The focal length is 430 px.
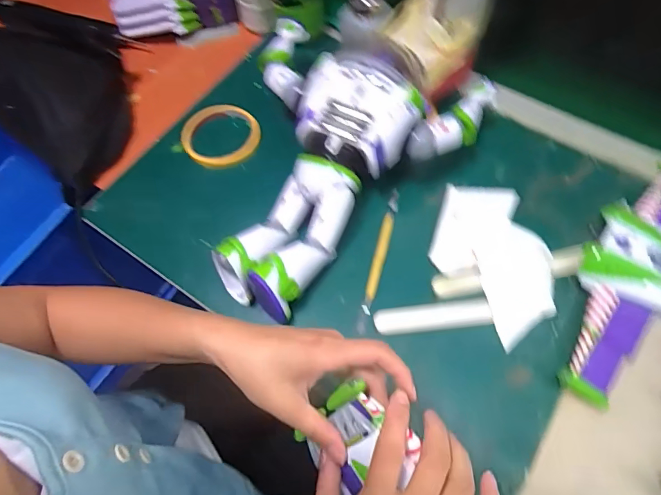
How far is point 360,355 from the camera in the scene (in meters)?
0.282

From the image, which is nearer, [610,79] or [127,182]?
[127,182]

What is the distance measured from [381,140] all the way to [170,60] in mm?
388

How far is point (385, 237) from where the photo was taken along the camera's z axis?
457 mm

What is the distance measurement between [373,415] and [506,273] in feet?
0.776

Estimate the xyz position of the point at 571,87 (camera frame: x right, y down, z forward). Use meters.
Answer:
(0.541, -0.359, 0.964)

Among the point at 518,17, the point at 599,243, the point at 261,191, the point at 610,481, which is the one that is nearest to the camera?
the point at 610,481

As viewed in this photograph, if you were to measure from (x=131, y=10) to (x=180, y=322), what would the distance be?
49.3cm

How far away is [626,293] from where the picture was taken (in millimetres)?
405

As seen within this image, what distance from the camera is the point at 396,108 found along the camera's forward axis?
0.418 meters

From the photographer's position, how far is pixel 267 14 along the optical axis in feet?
1.907

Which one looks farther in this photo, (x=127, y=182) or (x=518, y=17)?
(x=518, y=17)

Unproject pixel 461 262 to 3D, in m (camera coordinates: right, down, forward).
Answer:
(0.135, 0.015, 0.443)

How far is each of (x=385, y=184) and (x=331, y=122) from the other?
10.6 cm

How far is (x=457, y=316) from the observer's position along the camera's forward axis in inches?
16.65

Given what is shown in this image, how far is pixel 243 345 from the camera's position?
295 mm

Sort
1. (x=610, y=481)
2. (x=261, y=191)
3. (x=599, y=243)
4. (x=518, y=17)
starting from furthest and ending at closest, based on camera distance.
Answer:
(x=518, y=17), (x=261, y=191), (x=599, y=243), (x=610, y=481)

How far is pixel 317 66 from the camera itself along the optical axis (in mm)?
439

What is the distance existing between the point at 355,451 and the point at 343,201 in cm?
22.9

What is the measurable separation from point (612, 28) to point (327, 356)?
0.929 metres

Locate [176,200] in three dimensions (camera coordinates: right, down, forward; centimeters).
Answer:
(-17.9, -5.5, 50.1)

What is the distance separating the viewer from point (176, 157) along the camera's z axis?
1.726 ft

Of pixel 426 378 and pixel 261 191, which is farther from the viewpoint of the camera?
pixel 261 191
